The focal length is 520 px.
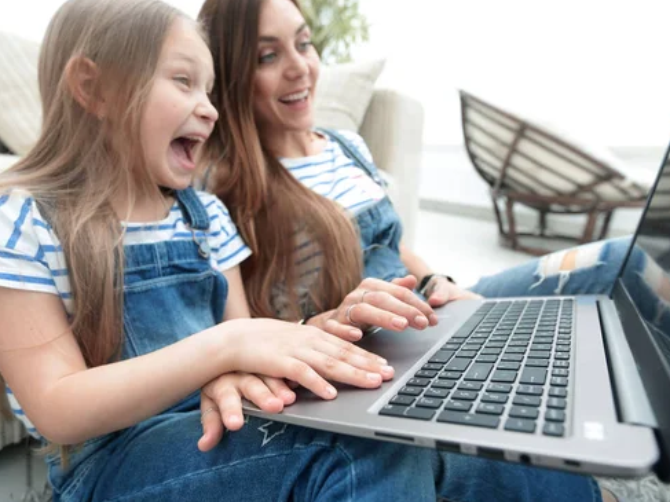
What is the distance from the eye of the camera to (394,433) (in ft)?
1.03

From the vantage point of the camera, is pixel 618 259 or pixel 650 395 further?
pixel 618 259

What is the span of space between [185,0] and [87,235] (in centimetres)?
204

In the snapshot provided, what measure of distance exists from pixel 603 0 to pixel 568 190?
1078 millimetres

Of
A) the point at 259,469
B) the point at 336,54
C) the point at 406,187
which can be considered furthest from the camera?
the point at 336,54

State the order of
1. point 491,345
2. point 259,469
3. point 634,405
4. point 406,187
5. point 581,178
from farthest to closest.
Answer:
point 581,178 > point 406,187 > point 491,345 > point 259,469 > point 634,405

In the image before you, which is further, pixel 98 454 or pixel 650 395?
pixel 98 454

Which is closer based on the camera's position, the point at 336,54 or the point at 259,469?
the point at 259,469

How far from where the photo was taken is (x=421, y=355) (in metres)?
0.48

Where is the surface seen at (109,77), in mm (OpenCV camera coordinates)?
(-246, -189, 576)

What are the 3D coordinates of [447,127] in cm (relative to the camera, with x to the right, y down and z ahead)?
(75, -82, 343)

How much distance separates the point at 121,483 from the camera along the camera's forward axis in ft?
1.51

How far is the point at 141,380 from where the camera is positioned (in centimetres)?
45

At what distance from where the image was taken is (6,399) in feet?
2.38

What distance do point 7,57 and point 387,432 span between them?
1312 mm

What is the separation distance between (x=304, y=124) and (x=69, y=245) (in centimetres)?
48

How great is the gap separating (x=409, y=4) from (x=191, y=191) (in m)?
3.23

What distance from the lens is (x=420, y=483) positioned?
39cm

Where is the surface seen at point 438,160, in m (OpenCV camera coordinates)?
(0.71, -0.62, 3.54)

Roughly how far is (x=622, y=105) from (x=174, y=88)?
8.45 ft

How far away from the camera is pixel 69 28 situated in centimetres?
59

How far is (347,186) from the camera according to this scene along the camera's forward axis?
0.92 metres

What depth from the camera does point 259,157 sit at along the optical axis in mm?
803
